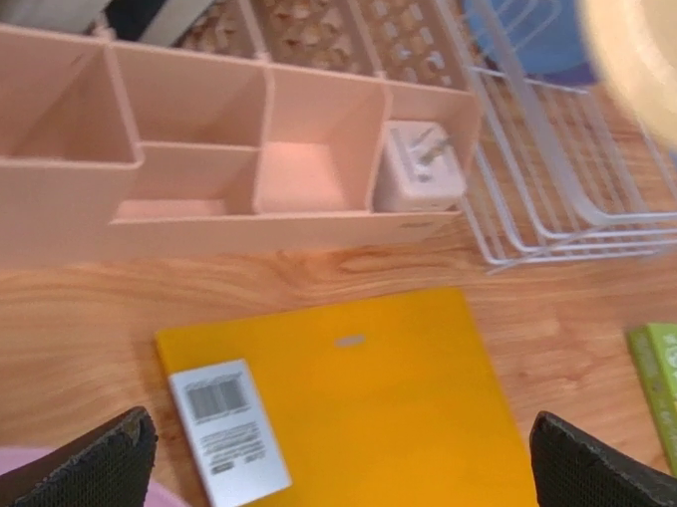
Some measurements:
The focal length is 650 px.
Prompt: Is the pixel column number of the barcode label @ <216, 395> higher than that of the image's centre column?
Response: no

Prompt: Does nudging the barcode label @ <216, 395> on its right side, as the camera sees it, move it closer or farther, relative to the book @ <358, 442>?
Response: farther

